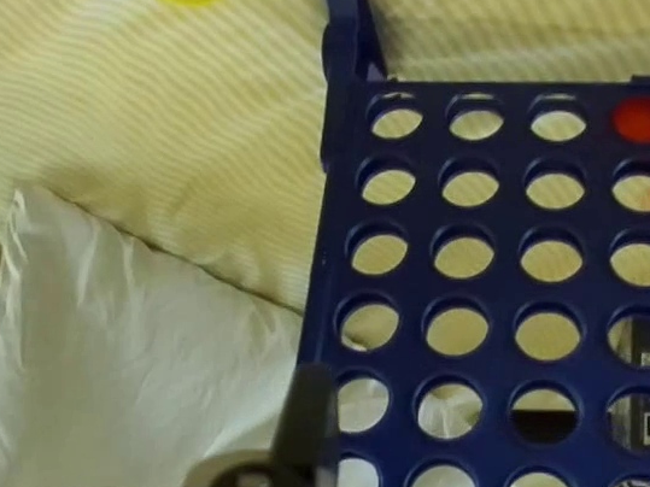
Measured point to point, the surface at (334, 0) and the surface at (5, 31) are 17.9 centimeters apart.
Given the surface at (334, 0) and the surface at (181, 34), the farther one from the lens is the surface at (181, 34).
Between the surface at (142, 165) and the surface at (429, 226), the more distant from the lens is the surface at (142, 165).
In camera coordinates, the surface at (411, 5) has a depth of 39.7 centimeters.
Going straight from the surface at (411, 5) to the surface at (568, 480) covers 21.7 centimeters.
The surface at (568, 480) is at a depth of 30.1 centimeters.
